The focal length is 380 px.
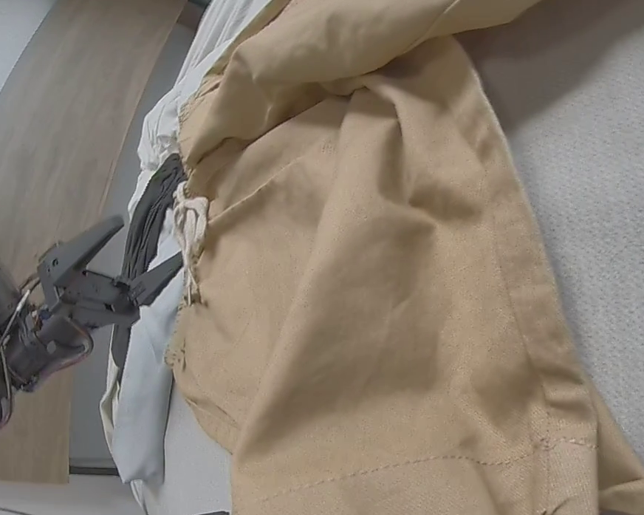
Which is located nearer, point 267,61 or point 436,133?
point 436,133

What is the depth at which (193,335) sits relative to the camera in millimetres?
313

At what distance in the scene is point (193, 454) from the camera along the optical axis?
30.1cm

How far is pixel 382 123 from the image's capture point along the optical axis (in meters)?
0.149

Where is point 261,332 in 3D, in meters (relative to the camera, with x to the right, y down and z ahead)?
(-0.039, 0.046, 0.237)

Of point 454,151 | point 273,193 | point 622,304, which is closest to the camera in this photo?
point 622,304

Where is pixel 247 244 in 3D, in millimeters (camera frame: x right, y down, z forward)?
(-55, -10, 289)

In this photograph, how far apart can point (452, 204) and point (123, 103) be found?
3.980ft

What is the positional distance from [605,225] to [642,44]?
5.8 cm

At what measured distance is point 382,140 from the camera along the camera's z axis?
0.465 feet

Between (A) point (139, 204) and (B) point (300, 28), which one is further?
(A) point (139, 204)

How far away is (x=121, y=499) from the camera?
2.848 feet

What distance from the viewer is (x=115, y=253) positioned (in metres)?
0.984

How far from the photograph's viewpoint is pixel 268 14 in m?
0.366

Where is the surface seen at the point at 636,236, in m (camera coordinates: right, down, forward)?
(0.075, -0.008, 0.074)

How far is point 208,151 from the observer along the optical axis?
1.011ft

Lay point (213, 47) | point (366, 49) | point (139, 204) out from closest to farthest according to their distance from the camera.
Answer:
point (366, 49) → point (139, 204) → point (213, 47)

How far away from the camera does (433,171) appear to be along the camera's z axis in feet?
0.410

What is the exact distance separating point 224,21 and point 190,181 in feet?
1.887

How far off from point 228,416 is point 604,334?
217mm

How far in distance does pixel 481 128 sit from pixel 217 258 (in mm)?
249

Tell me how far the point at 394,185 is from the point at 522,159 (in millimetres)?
44
